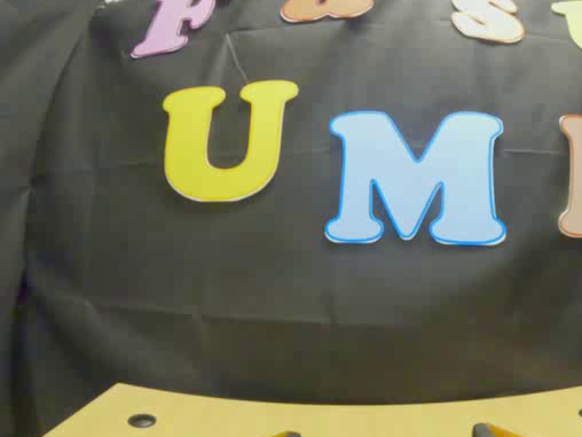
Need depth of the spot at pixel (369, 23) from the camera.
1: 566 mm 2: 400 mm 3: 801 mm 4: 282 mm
3: 801 mm
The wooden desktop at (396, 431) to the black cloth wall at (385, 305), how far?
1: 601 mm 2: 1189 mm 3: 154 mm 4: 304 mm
4: 304 mm
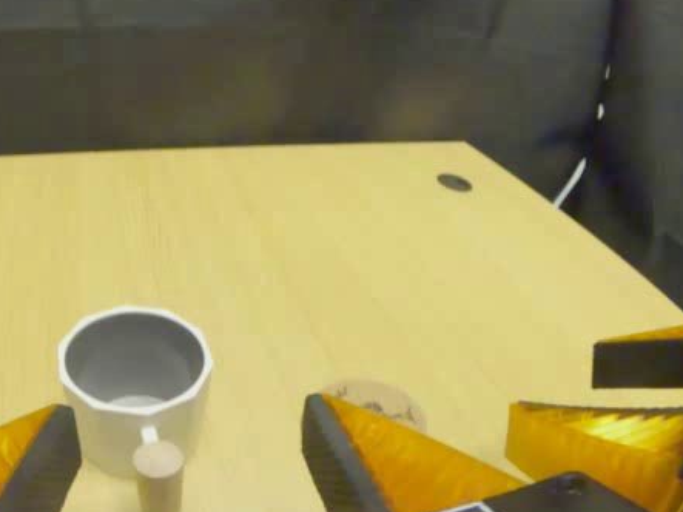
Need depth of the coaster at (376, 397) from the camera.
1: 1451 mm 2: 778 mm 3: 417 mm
3: 417 mm
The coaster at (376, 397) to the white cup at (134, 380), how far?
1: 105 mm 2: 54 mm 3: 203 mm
3: 203 mm
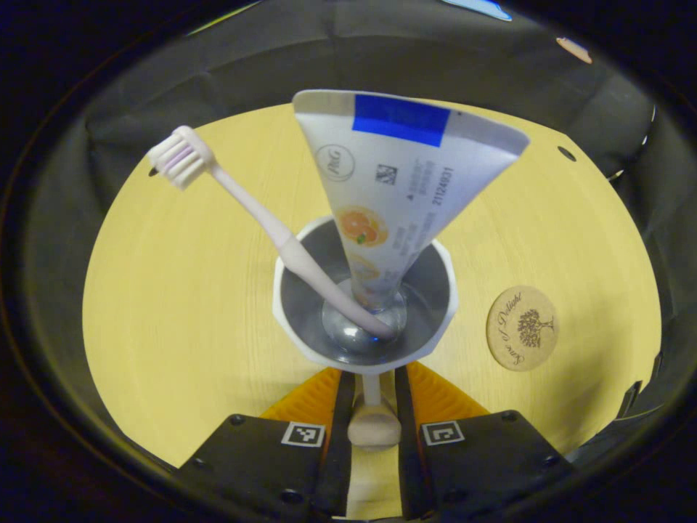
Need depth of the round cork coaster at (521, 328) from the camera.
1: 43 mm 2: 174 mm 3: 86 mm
2: 174 mm
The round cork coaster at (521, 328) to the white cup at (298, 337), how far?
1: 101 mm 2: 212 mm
2: 212 mm
